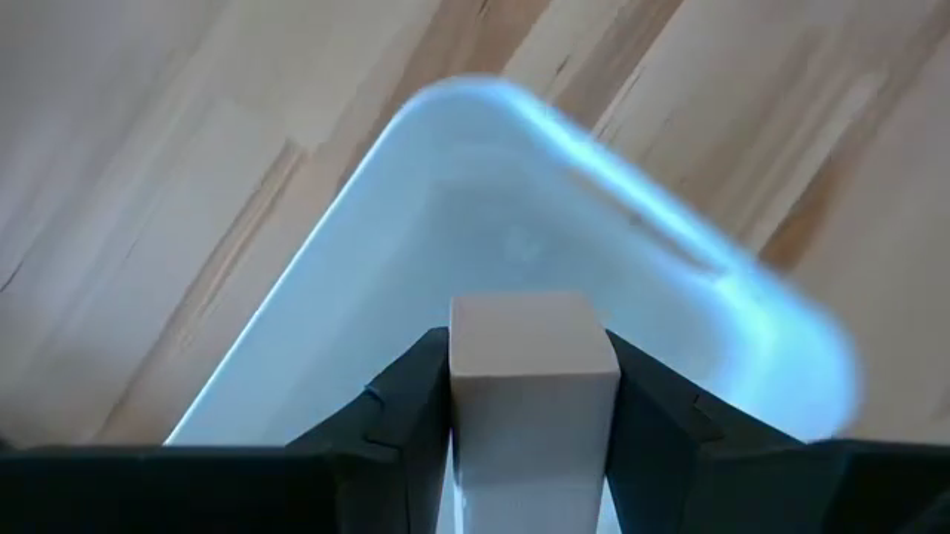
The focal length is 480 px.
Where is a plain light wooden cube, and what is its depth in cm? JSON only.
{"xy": [532, 358], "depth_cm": 8.5}
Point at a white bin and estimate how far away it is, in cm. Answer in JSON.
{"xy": [490, 205], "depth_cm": 19.9}
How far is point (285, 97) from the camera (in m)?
0.20
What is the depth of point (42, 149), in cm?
19.5
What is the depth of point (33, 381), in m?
0.20
